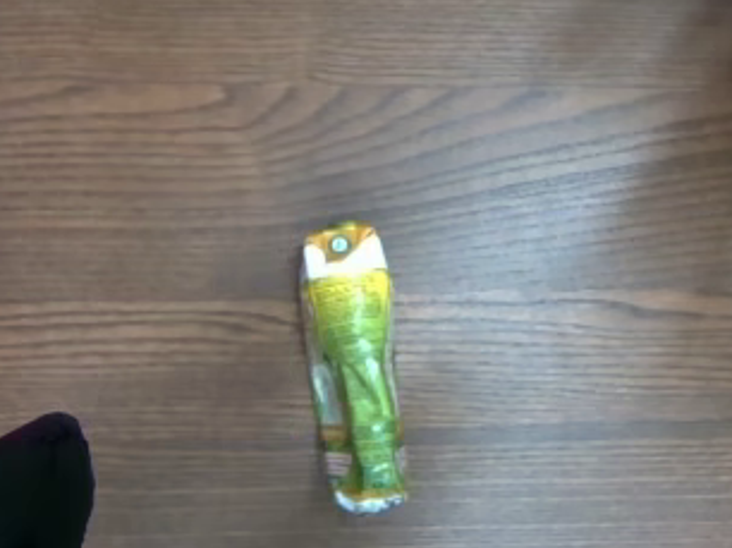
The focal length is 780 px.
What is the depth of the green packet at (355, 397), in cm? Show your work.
Actual size: about 13.8 cm
Opposite edges: (341, 226), (365, 512)
Size in pixels = sqrt((365 - 341)^2 + (512 - 226)^2) = 287 px
Distance = focal length * actual size / size in pixels = 780 * 13.8 / 287 = 37.5 cm
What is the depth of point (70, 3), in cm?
44.3
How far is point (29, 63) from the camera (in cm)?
43.3
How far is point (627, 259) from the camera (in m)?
0.456
